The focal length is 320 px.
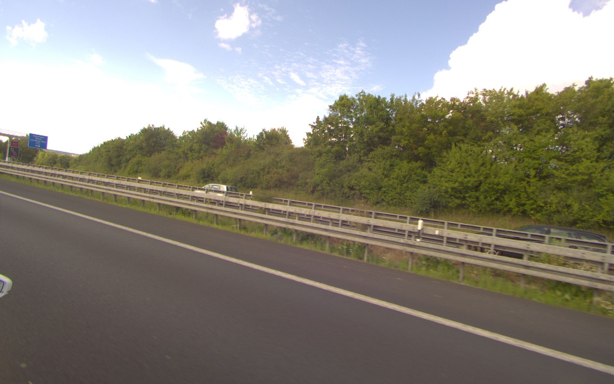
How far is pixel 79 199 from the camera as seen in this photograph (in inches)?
628

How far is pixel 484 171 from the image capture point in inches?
1025

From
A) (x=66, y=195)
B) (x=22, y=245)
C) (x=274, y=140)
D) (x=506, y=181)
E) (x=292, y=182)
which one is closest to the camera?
(x=22, y=245)

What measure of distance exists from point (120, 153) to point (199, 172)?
4058 cm

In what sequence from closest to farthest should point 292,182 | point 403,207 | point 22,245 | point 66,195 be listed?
point 22,245
point 66,195
point 403,207
point 292,182

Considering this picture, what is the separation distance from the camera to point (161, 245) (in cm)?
724

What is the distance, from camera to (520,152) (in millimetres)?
27770

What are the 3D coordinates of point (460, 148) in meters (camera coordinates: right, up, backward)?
(14.30, 4.70, -29.73)

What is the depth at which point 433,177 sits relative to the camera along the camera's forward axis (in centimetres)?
2986

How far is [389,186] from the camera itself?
31.7 m

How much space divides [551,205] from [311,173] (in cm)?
2248

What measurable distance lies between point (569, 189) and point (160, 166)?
57.8m

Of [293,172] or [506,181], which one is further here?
[293,172]

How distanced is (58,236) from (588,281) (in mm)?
11530

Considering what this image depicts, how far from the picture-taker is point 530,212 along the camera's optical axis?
24.9 m

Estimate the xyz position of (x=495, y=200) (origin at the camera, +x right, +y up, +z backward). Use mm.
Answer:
(16200, 28, -27281)

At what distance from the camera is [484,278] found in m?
9.18

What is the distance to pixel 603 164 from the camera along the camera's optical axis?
22.4 meters

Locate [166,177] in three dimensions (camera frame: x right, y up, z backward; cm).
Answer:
(-2560, 402, -5694)

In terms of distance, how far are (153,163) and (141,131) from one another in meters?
13.0

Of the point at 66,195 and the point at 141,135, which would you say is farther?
the point at 141,135

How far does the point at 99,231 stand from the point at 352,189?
94.4ft

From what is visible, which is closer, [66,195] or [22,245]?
[22,245]
